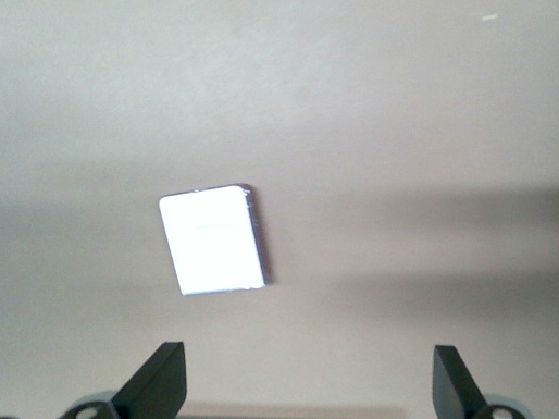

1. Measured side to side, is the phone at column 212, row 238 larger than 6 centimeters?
yes
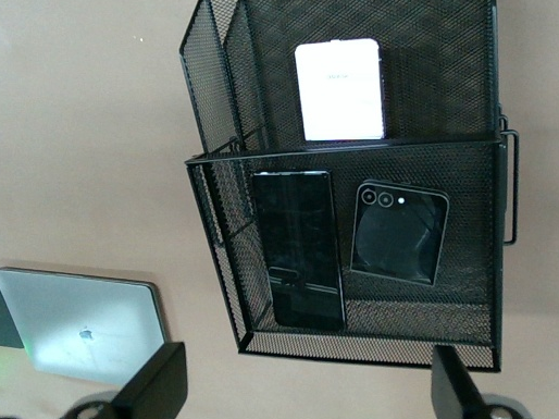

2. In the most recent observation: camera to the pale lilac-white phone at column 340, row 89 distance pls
35.7 centimeters
